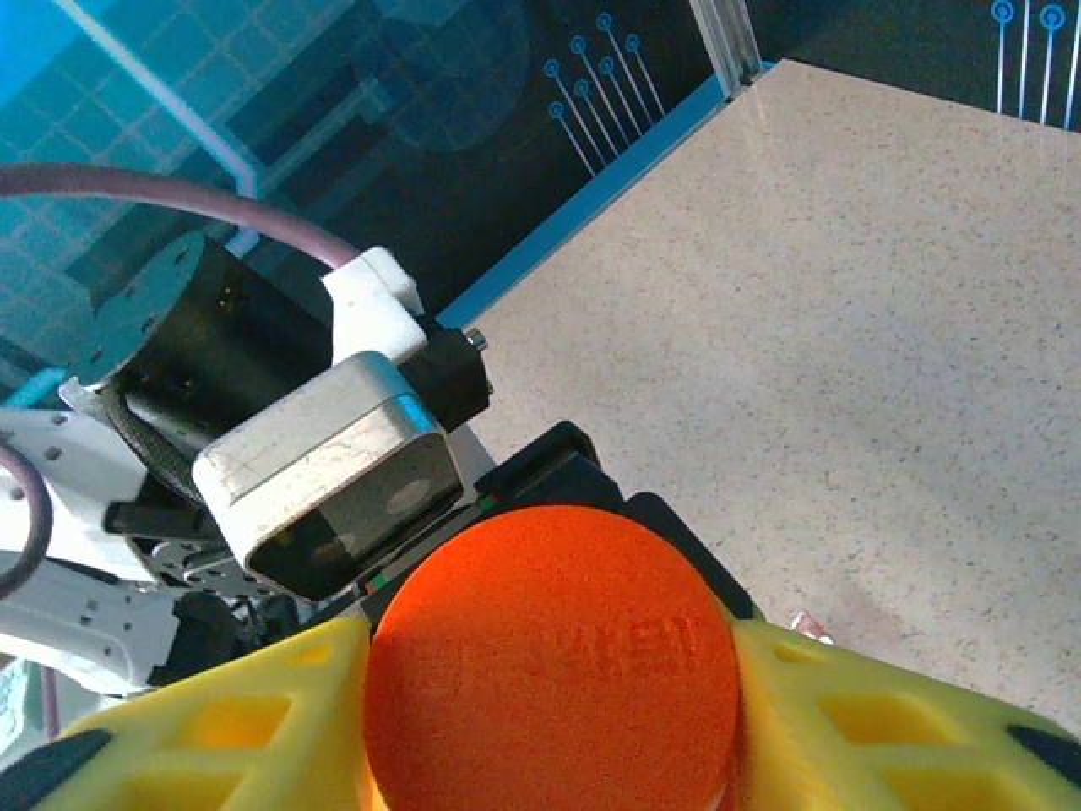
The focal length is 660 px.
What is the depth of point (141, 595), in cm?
46.5
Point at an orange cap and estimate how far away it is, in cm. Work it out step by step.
Location: (553, 671)
Opposite edges: (370, 658), (735, 658)
Apparent size = 735 − 370 = 365 px
Real size ≈ 4.5 cm
Depth = focal length × real size ÷ apparent size = 660 × 4.5 ÷ 365 = 8.1 cm
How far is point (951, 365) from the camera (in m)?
0.445
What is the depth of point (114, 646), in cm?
43.8
